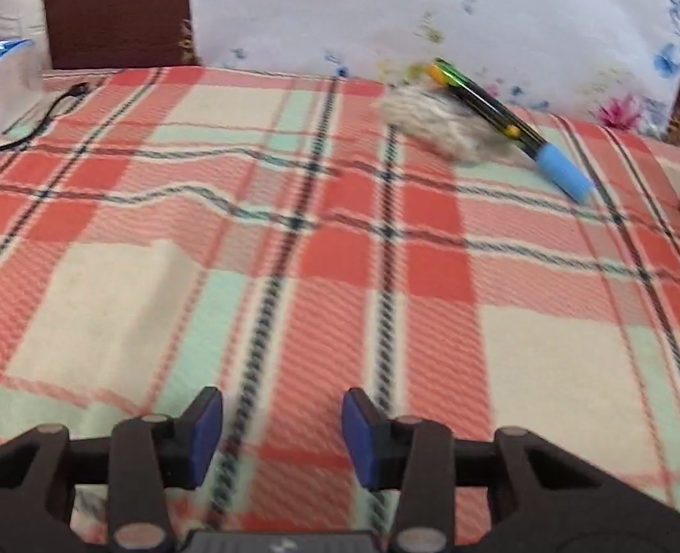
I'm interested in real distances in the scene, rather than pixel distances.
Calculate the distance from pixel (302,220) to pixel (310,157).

approximately 5.7 centimetres

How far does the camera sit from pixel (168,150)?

approximately 26.9 centimetres

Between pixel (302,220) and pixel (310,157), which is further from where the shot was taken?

pixel (310,157)

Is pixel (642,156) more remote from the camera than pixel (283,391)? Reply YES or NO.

YES

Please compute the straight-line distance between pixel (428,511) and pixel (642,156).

approximately 39.8 centimetres

